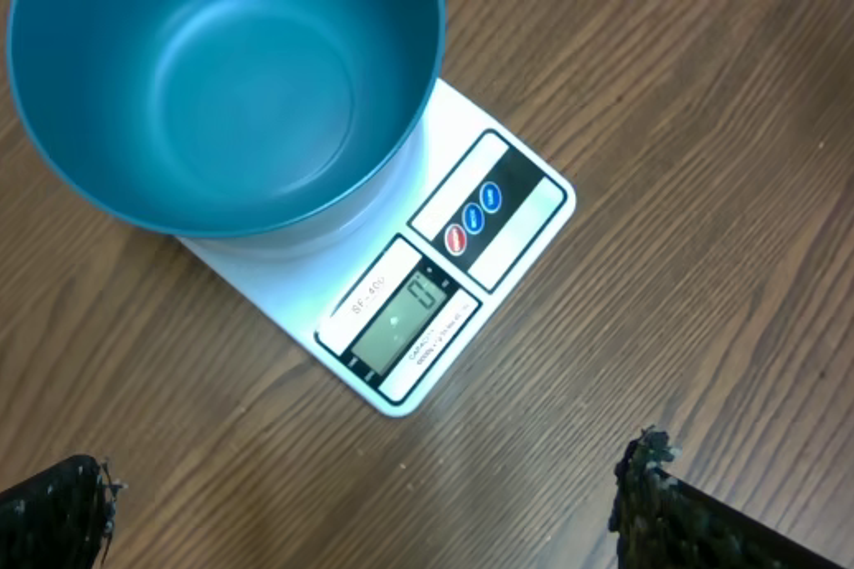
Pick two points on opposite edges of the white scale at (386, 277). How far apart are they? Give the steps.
True size ≈ 15.0 cm
Edge pixels: (290, 333), (481, 110)
Size in pixels = √((481 - 290)² + (333 - 110)²) = 294 px
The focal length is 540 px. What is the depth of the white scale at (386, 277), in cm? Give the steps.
Depth = focal length · true size / size in pixels = 540 · 15.0 / 294 = 27.6 cm
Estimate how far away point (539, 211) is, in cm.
27.3
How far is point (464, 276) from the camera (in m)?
0.27
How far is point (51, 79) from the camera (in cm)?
21.6
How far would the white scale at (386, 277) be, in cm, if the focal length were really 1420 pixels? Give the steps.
Depth = focal length · true size / size in pixels = 1420 · 15.0 / 294 = 72.4 cm
